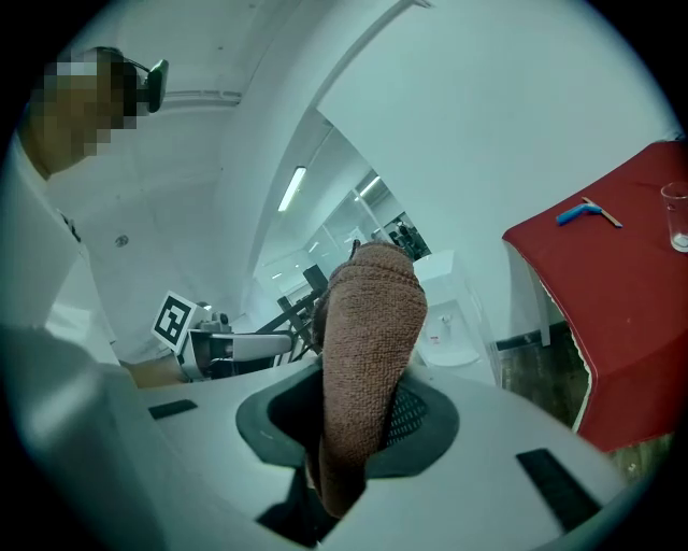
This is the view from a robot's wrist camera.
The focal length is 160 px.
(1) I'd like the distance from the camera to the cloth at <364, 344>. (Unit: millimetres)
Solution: 67 mm
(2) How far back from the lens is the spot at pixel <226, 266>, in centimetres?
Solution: 355.9 cm
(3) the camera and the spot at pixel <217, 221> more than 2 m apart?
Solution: Yep
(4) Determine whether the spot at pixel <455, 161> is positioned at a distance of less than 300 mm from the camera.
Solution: Nope
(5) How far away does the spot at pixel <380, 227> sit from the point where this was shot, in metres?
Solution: 3.094 m
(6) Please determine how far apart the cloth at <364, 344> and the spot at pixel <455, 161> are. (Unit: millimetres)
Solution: 961 mm
